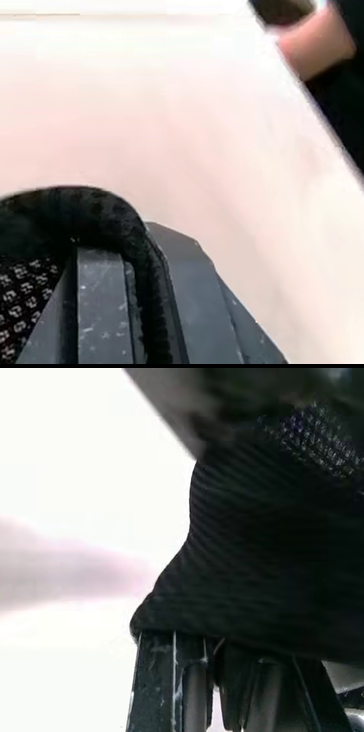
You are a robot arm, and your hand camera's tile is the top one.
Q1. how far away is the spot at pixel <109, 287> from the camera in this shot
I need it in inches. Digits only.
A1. 2.7

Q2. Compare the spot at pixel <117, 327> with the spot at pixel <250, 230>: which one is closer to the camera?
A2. spot at pixel <117, 327>

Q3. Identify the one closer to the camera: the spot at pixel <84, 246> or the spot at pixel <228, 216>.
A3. spot at pixel <84, 246>

